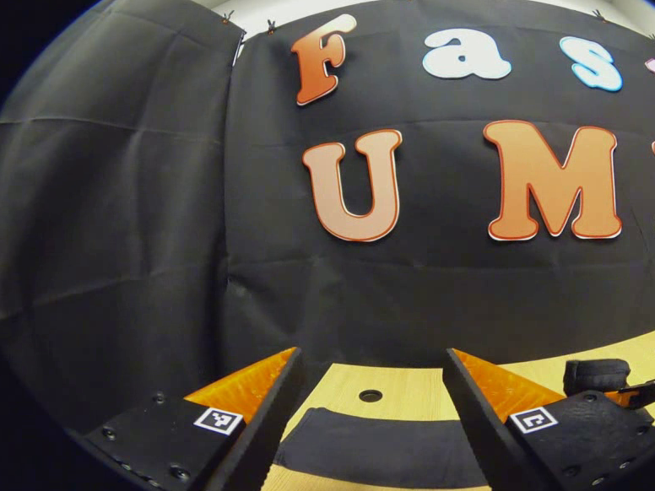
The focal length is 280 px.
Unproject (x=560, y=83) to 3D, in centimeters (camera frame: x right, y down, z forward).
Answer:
(55.7, -46.8, 35.9)

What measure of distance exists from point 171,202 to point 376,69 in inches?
28.71

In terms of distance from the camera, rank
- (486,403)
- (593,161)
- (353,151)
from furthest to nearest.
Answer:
(353,151), (593,161), (486,403)

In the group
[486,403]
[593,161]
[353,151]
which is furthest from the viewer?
[353,151]

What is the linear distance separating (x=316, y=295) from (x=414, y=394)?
432 millimetres

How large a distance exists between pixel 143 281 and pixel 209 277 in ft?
0.813

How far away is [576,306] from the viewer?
43.9 centimetres

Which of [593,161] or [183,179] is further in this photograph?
[183,179]

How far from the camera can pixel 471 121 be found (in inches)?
20.33

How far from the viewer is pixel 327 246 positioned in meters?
0.785

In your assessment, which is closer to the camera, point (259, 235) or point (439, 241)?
point (439, 241)

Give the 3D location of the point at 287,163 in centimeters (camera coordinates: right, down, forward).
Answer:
(-13.2, -28.8, 80.4)

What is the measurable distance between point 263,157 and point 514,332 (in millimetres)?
940

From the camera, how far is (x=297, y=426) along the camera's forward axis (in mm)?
472

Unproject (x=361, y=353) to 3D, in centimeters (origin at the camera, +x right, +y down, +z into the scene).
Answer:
(9.3, 37.4, 76.2)

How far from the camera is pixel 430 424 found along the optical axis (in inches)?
16.87

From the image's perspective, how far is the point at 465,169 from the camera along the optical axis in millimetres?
546

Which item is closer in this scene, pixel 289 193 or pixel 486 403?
pixel 486 403

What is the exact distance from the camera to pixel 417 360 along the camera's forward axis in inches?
26.50

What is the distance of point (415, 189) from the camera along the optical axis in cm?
61.8

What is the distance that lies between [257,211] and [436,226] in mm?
554

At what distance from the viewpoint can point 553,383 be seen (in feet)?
1.331

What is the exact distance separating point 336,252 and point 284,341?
0.414 m
